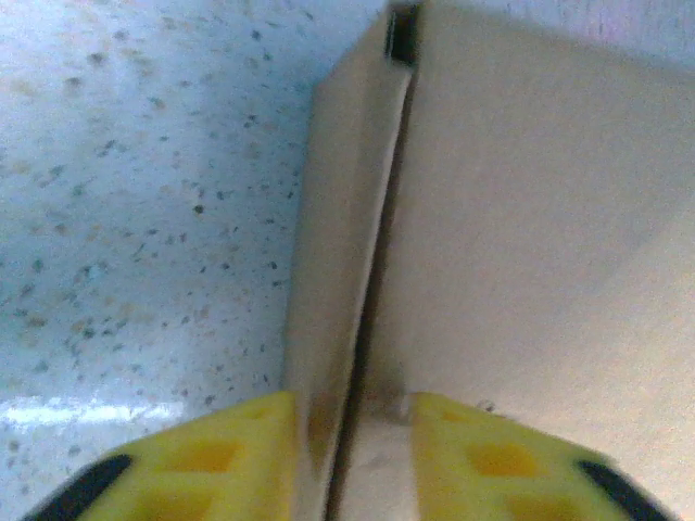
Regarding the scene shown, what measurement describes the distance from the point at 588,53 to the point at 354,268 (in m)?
0.066

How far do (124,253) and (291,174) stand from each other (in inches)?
1.89

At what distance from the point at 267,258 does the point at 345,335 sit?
44 mm

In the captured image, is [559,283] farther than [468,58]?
Yes

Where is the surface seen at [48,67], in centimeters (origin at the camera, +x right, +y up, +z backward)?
(-6.0, 3.8, -8.4)

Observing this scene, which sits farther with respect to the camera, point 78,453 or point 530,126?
point 78,453

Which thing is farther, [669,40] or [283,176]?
[669,40]

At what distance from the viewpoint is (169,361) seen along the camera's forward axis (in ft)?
0.377

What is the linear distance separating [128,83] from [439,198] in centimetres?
7.2

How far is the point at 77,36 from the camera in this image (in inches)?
3.34

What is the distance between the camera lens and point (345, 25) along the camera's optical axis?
11.7 centimetres

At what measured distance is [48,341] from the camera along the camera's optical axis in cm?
9.7

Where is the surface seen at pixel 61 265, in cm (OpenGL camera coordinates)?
(-6.4, -0.1, -9.4)

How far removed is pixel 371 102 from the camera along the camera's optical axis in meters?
0.079

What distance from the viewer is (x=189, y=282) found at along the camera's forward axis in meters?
0.112

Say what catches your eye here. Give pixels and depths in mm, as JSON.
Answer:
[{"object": "broad panel", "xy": [543, 239], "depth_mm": 99}]

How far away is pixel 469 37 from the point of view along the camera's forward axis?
0.075 m

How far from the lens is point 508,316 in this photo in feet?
0.337
